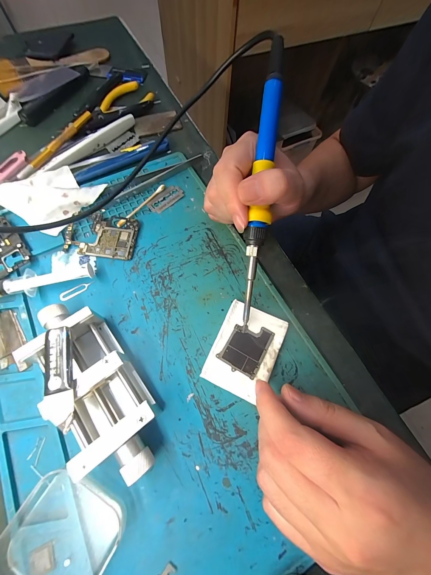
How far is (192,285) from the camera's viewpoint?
0.734 feet

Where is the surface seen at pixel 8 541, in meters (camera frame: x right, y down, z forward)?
(-0.127, 0.156, 0.144)

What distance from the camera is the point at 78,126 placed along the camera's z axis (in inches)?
11.04

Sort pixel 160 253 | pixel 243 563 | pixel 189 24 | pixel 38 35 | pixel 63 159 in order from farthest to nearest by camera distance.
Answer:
pixel 189 24
pixel 38 35
pixel 63 159
pixel 160 253
pixel 243 563

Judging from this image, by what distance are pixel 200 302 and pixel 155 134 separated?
0.770 feet

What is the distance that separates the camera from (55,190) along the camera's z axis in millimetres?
235

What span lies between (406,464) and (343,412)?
0.120ft

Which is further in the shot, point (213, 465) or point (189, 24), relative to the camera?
point (189, 24)

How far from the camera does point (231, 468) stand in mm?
170

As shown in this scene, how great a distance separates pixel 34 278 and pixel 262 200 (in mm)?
206

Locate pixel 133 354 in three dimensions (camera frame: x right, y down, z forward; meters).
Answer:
(-0.069, 0.056, 0.197)

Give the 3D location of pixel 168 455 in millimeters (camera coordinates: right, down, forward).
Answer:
(-34, 123, 171)

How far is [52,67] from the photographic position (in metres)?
0.331

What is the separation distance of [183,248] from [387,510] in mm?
224

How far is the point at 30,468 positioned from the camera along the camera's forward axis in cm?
16.6

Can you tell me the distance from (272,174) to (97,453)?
0.702ft

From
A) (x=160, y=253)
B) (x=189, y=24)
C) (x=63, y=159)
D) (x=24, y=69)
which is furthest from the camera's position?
(x=189, y=24)

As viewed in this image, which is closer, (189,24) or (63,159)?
(63,159)

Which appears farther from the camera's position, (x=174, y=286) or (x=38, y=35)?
(x=38, y=35)

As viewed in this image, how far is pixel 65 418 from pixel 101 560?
0.090m

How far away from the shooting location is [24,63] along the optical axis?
0.326m

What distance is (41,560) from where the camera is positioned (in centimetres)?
14.5

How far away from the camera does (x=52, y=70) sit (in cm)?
32.8
